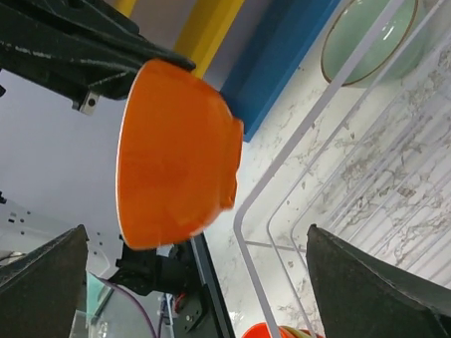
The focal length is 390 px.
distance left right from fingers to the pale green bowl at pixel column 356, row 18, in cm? My estimate is 18.5 cm right.
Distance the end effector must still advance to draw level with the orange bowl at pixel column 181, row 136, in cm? The orange bowl at pixel column 181, row 136 is 6.5 cm ahead.
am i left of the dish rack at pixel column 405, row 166 yes
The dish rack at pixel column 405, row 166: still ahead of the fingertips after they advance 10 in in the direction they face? no
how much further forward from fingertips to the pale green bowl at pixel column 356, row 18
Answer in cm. Something like 35.4 cm.
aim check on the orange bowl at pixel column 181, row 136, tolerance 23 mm yes
